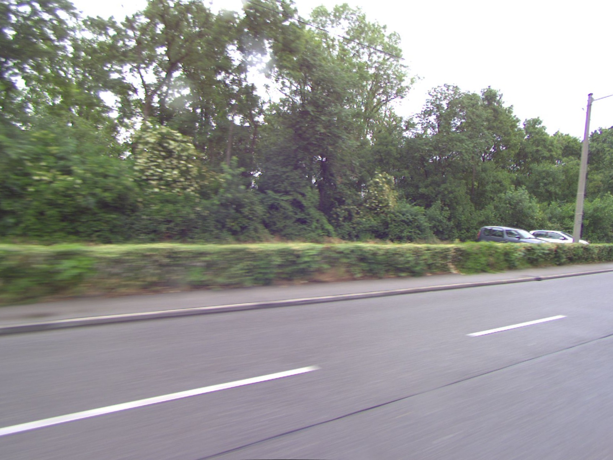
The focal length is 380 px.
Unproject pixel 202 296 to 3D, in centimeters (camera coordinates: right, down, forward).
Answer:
(-213, 131, 763)

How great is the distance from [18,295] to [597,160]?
2665 inches

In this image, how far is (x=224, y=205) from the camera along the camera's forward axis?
71.3 feet

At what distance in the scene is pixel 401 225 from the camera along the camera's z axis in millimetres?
30867

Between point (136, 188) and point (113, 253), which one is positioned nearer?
point (113, 253)

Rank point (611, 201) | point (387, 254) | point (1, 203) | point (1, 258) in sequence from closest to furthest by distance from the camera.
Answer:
point (1, 258), point (387, 254), point (1, 203), point (611, 201)

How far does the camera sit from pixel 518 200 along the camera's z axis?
34875mm

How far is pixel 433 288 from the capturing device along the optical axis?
10237mm

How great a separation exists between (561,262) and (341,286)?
13779mm

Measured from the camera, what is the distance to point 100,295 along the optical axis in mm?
6991

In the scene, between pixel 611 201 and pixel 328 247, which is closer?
pixel 328 247

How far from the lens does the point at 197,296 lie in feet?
25.0

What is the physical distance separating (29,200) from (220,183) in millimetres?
9535

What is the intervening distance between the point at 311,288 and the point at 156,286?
349cm

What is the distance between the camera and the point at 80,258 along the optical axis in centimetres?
690

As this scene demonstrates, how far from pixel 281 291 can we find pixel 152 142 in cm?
1503

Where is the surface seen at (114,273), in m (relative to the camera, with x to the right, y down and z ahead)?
(-3.94, 0.87, 7.54)

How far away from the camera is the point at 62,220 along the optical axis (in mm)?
17135

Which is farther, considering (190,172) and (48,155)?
(190,172)

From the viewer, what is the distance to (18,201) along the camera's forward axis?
53.1 feet

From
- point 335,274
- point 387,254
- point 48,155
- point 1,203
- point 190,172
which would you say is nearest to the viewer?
point 335,274

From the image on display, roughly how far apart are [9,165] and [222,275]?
47.0 feet

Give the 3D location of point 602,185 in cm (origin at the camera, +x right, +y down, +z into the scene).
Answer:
(3407, -488, 4530)
